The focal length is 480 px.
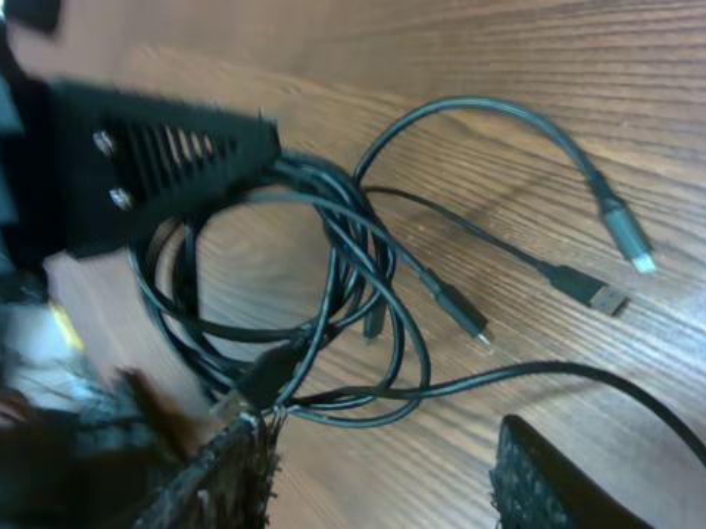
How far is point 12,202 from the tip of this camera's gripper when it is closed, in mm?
146

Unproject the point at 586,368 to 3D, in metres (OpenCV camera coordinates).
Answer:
(0.121, 0.054, 0.239)

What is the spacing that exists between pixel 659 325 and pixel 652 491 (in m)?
0.08

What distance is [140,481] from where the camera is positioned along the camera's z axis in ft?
1.39

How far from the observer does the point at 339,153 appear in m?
0.40

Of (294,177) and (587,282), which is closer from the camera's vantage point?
(294,177)

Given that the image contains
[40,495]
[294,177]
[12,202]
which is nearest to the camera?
[12,202]

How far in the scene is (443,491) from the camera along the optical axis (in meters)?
0.28

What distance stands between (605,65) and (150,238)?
257 mm

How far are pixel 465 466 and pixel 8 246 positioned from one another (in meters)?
0.24

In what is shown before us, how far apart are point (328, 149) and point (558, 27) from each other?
20.1cm

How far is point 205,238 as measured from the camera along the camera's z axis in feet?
1.72

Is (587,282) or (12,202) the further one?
(587,282)

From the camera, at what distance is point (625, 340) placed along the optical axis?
22.8 cm

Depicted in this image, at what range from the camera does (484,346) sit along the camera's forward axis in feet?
0.92

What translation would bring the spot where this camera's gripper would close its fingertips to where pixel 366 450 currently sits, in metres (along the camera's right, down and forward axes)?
(0.002, 0.093, 0.231)

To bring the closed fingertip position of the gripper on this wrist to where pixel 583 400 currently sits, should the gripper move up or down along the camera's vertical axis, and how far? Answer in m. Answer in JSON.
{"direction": "down", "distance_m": 0.036}

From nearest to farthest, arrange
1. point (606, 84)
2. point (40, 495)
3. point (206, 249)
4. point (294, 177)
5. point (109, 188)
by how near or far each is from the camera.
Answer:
1. point (109, 188)
2. point (294, 177)
3. point (606, 84)
4. point (40, 495)
5. point (206, 249)

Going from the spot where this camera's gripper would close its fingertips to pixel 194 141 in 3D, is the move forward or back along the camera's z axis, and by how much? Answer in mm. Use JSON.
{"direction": "forward", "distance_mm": 101}

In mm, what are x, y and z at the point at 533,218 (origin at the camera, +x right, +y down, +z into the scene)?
(107, -27, 274)

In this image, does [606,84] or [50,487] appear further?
[50,487]

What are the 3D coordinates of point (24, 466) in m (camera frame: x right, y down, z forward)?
(-0.232, 0.144, 0.357)

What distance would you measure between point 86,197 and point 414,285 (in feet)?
0.67

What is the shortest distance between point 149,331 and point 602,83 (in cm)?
52.4

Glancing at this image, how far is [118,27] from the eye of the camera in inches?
31.71

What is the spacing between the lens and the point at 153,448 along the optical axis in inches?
17.73

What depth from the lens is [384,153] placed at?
1.203 ft
